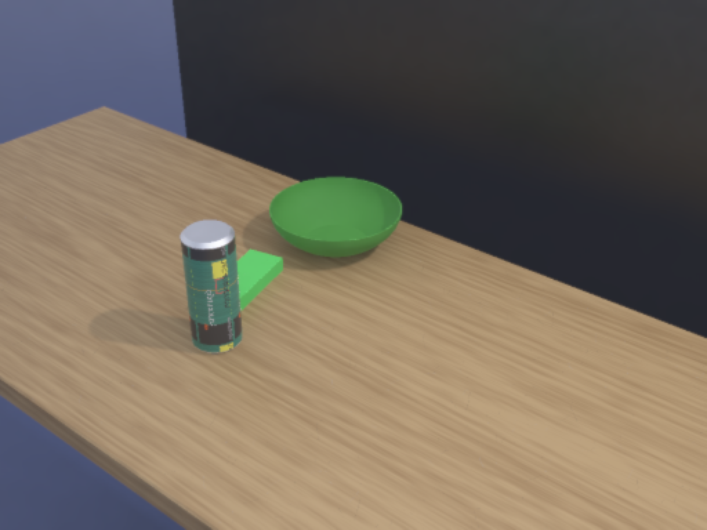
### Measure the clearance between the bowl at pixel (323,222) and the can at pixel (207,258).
13.1 centimeters

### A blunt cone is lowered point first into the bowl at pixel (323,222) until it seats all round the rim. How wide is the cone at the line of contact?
15.9 centimeters

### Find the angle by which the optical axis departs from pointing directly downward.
58 deg

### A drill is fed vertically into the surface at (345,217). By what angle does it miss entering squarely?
32 deg

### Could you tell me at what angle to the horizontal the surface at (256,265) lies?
0 deg

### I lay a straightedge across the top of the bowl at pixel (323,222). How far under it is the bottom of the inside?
4.6 centimeters

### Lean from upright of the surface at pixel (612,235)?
0 deg

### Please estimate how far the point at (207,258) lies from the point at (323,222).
31.1 centimeters

